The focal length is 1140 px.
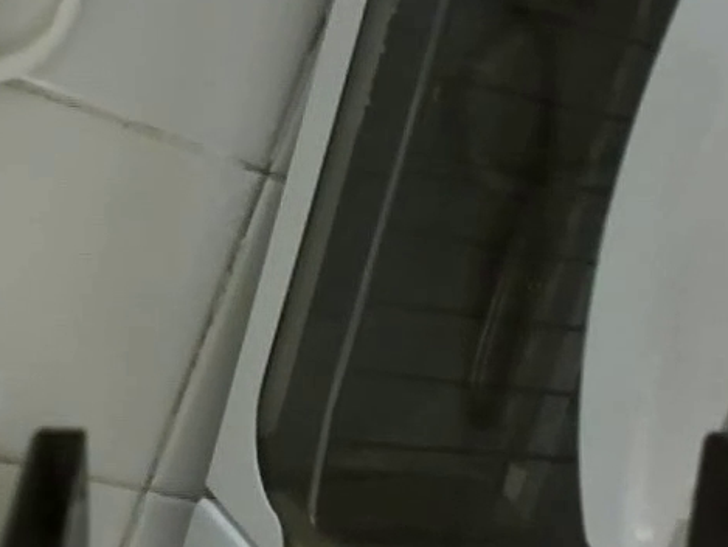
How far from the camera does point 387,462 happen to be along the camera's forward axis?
13.01 inches

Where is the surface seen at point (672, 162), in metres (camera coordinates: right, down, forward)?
(0.044, -0.016, 0.178)

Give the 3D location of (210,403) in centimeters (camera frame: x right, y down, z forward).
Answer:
(-5.2, 4.4, 37.8)

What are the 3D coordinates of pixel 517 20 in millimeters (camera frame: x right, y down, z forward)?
(47, -79, 376)

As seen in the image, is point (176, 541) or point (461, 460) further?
point (176, 541)

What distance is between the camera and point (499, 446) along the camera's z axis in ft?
1.162

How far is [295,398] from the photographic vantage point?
0.328 meters

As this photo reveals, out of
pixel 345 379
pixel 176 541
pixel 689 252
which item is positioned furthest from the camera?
pixel 176 541

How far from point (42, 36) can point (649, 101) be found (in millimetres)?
190

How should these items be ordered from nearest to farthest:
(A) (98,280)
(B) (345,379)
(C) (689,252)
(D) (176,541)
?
(C) (689,252) < (B) (345,379) < (A) (98,280) < (D) (176,541)

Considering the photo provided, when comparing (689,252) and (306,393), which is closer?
(689,252)

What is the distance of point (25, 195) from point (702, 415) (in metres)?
0.208

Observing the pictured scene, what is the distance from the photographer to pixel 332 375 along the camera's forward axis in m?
0.317

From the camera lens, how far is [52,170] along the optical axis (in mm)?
328

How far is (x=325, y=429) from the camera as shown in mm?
318

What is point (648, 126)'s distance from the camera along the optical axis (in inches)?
7.14

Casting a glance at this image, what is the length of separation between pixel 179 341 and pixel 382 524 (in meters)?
0.090

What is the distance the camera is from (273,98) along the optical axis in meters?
0.359

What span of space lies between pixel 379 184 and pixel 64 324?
0.109m

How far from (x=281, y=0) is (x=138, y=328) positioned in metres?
0.110

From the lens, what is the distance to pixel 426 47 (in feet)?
0.984

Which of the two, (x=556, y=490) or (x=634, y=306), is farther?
(x=556, y=490)

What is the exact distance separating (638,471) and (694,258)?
3.6cm
